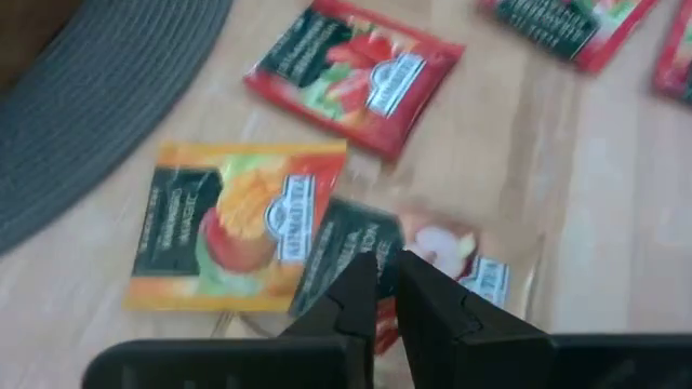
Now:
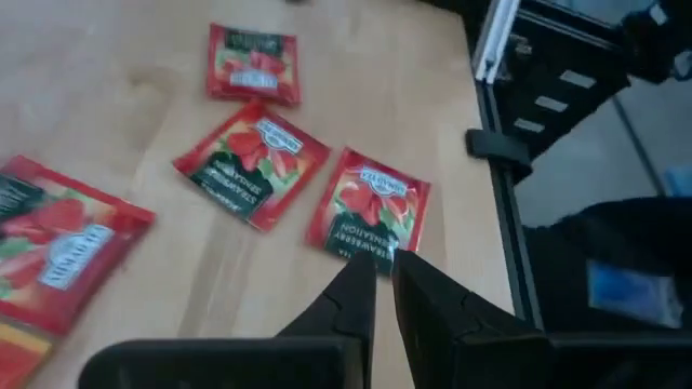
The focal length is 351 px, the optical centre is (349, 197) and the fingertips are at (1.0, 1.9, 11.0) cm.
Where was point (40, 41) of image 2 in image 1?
out of view
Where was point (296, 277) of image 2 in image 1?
[641, 133]
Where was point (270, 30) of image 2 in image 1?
out of view
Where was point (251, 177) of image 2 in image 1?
[571, 8]
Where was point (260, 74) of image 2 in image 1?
out of view
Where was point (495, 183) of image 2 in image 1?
out of view
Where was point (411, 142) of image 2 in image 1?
out of view
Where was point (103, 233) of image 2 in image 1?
[415, 63]
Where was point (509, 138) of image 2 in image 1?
out of view
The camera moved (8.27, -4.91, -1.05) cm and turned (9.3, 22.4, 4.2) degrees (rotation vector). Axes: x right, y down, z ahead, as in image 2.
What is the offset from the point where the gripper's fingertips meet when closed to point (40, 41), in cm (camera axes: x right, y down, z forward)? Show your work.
Same point in image 1: out of view, so can't triangulate
Estimated depth ≈ 21.8 cm
Right of the camera ≈ -19.4 cm
Down from the camera ≈ -9.8 cm
From the fingertips = (right, down, depth) − fingertips = (-19.4, -9.8, 21.8) − (1.0, 1.9, 11.0) = (-20.4, -11.7, 10.8) cm
Between the fingers? no
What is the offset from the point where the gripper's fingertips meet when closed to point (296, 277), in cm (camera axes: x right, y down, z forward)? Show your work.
Same point in image 1: (641, 133)
Lens distortion: small
With the camera's turn undone = (641, 133) rotated by (-9.3, -22.4, -4.2) degrees = (454, 186)
Parallax in x = 454 − 296 = 158 px
Pixels from centre = 454 − 349 = 105 px
Depth = (focal length × move right − pixels from centre × move ahead) / parallax = (351 × 8.27 − 105 × (-1.05)) / 158 = (2902.77 − (-110.25)) / 158 = 3013.02 / 158 = 19.1 cm
Right of the camera = (x − centre x) × depth / focal length = (296 − 349) × 19.1 / 351 = -2.9 cm
Down from the camera = (y − centre y) × depth / focal length = (277 − 197) × 19.1 / 351 = 4.4 cm
From the fingertips = (right, down, depth) − fingertips = (-2.9, 4.4, 19.1) − (1.0, 1.9, 11.0) = (-3.9, 2.5, 8.1) cm
Between the fingers? no
